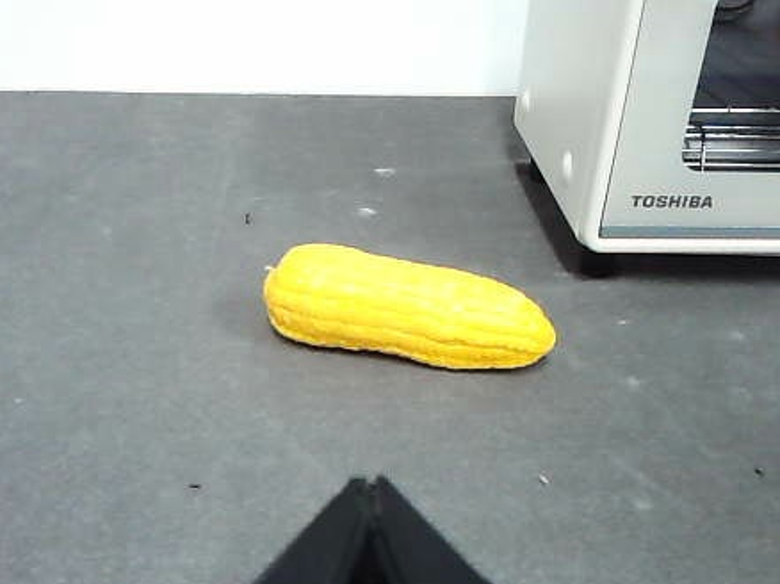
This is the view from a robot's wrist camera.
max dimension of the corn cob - 5in
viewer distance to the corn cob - 14in
